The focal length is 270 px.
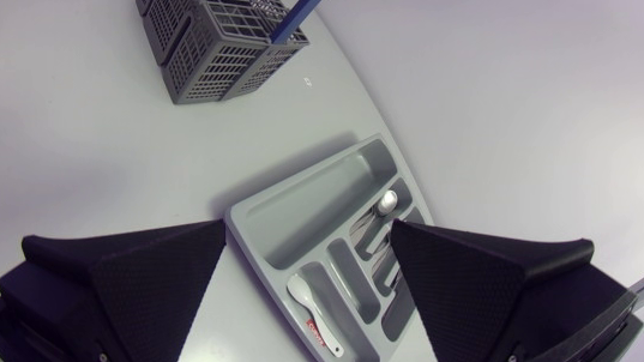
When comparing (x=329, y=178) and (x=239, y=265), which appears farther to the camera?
(x=329, y=178)

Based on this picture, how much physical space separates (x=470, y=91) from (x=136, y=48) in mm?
699

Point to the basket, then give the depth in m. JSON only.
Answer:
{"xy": [215, 26], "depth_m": 0.198}

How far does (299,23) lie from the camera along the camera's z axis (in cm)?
24.2

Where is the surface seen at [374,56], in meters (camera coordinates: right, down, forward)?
(0.150, -0.342, 0.694)

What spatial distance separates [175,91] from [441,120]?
0.62m

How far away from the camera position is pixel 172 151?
0.26 meters

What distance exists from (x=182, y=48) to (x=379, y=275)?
42.3 cm

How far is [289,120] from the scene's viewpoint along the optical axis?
42.2cm

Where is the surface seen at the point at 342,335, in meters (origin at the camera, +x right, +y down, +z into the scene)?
(0.028, 0.203, 0.317)

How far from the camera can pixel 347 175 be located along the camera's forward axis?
0.48m

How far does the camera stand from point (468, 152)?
638 millimetres

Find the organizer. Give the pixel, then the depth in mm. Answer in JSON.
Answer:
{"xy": [325, 205], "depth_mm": 406}

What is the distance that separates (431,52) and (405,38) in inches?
3.08

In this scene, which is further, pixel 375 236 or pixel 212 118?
pixel 375 236

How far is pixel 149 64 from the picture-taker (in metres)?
0.26

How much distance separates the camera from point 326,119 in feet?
1.67

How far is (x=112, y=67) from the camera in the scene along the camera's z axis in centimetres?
22.1

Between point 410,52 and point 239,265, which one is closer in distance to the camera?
point 239,265
